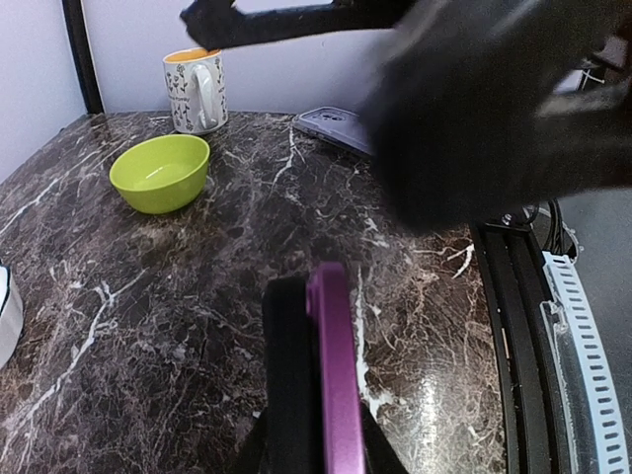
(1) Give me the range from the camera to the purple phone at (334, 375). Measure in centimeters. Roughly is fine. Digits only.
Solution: 7
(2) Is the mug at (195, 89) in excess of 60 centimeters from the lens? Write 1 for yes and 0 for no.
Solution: 0
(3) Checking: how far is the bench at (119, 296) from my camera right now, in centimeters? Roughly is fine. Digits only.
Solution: 27
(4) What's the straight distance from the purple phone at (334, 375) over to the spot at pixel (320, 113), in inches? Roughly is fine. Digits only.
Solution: 19
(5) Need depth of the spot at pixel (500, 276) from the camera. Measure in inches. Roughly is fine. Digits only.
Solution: 11
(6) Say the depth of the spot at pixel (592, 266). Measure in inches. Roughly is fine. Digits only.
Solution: 12
